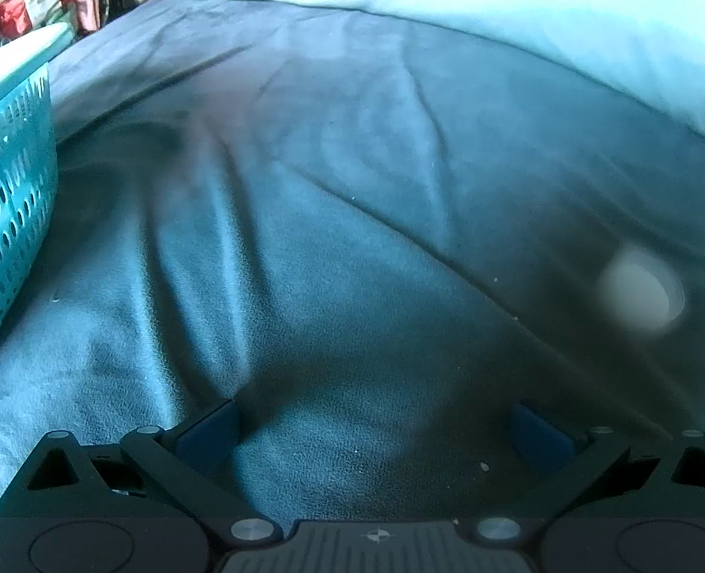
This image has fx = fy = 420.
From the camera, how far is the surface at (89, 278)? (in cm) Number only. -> 18.0
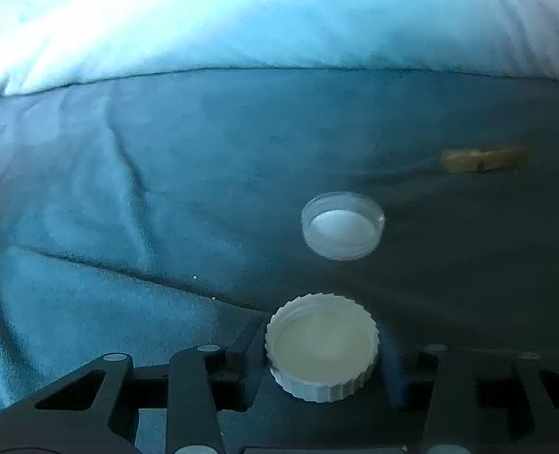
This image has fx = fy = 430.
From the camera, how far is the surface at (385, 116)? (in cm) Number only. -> 32.1
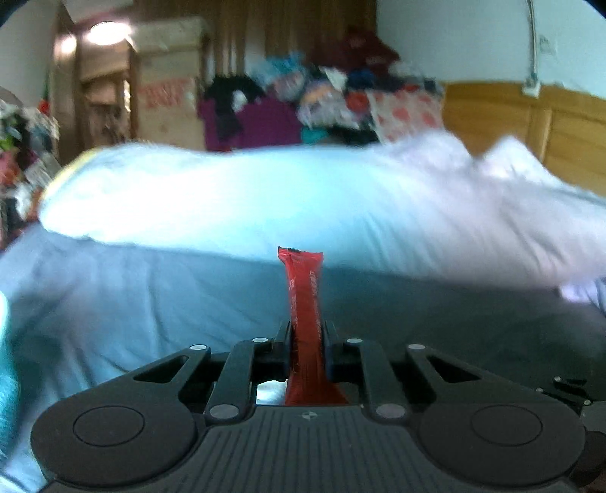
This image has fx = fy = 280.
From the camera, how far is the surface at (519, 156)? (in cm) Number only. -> 70.4
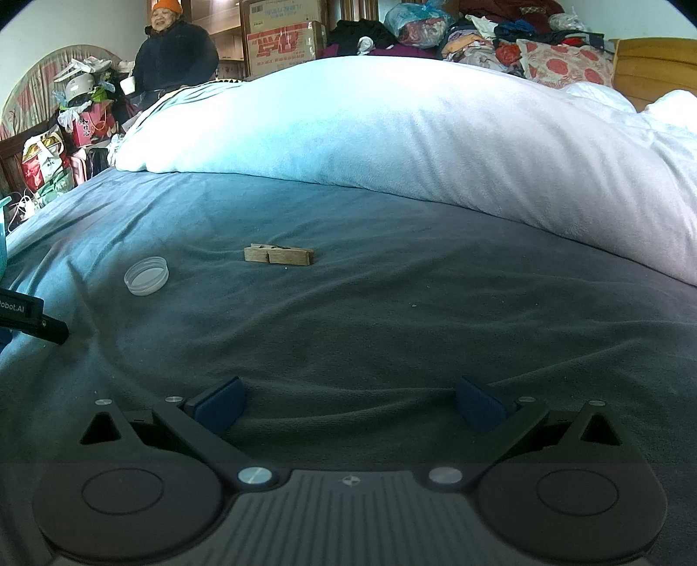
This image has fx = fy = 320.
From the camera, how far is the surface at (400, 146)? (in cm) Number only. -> 36.7
